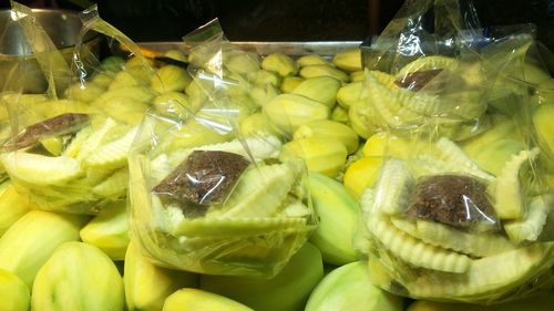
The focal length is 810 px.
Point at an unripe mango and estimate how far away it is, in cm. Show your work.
Location: (334, 219)
Endpoints: (324, 175), (341, 263)
Size in the image = √((341 − 324)² + (263 − 175)²) = 90 px
True size ≈ 8.2 cm
Distance = focal length × true size ÷ size in the image = 810 × 8.2 ÷ 90 = 73.8 cm
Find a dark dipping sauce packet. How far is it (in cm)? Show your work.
Location: (202, 180)
Endpoints: (163, 199), (247, 159)
Size in the image = √((247 − 163)² + (199 − 159)²) = 93 px
True size ≈ 7.4 cm
Distance = focal length × true size ÷ size in the image = 810 × 7.4 ÷ 93 = 64.5 cm
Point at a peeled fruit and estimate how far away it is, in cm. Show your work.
Location: (78, 281)
Endpoints: (34, 281), (122, 280)
Size in the image = √((122 − 34)² + (281 − 280)²) = 88 px
True size ≈ 7.6 cm
Distance = focal length × true size ÷ size in the image = 810 × 7.6 ÷ 88 = 70.0 cm
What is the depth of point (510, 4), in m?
1.667
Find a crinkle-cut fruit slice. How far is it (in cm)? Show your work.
Location: (237, 226)
Endpoints: (173, 230), (305, 223)
Size in the image = √((305 − 173)² + (230 − 223)²) = 132 px
True size ≈ 10.1 cm
Distance = focal length × true size ÷ size in the image = 810 × 10.1 ÷ 132 = 62.0 cm
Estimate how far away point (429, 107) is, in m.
0.816
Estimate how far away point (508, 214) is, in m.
0.590
